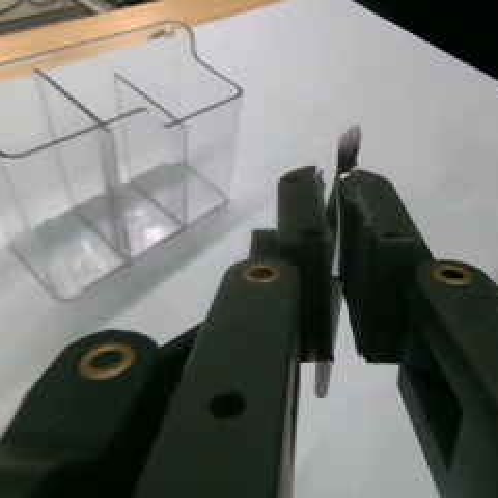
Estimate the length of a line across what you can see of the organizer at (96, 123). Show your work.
True span ≈ 11.3 cm
Opposite edges: (66, 47), (160, 241)
Span in the image = √((160 − 66)² + (241 − 47)²) = 216 px
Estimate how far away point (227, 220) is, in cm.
30.4
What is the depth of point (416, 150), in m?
0.402
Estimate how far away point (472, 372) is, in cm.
6.0
